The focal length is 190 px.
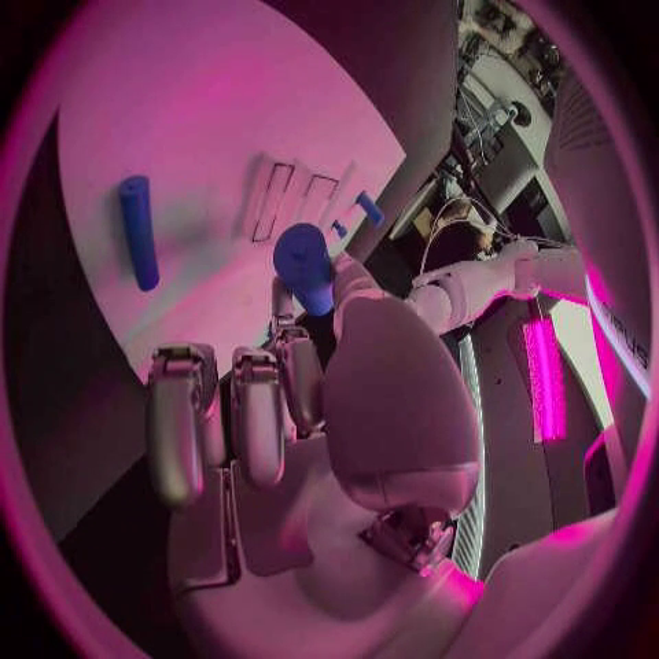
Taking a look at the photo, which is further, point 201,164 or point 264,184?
point 264,184

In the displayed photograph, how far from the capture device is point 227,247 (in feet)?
0.427

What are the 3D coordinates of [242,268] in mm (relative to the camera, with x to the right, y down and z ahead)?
(-80, -46, 165)

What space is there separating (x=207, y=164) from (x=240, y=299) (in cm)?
14.3

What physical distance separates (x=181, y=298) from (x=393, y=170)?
33.9 centimetres

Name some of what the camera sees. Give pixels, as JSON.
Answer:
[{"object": "blue cylinder", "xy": [135, 232]}, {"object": "board", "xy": [206, 124]}]

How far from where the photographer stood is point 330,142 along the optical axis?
128 millimetres

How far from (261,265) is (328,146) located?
117 millimetres

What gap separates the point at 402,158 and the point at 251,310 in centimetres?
32.4

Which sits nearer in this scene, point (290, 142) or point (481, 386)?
point (290, 142)

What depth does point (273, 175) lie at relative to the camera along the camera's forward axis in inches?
4.05

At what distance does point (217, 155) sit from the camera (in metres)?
0.074

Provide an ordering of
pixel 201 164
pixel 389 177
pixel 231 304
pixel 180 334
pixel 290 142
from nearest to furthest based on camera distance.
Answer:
pixel 201 164
pixel 290 142
pixel 180 334
pixel 231 304
pixel 389 177

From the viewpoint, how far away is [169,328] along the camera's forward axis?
0.127 m

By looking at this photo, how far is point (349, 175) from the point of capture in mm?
185

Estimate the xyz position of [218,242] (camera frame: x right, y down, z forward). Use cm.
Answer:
(-7.9, -5.1, 11.9)

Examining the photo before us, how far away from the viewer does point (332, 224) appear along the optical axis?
0.238m

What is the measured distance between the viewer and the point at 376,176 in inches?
9.38
